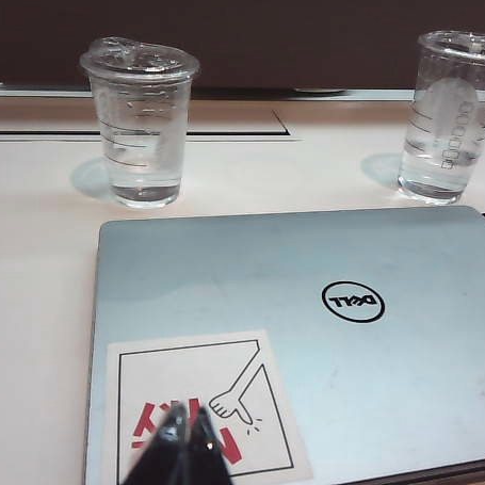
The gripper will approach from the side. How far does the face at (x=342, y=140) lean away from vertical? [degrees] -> ~90 deg
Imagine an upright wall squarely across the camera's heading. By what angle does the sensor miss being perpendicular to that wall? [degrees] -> ~56 deg
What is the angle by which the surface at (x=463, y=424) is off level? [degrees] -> ~1 deg
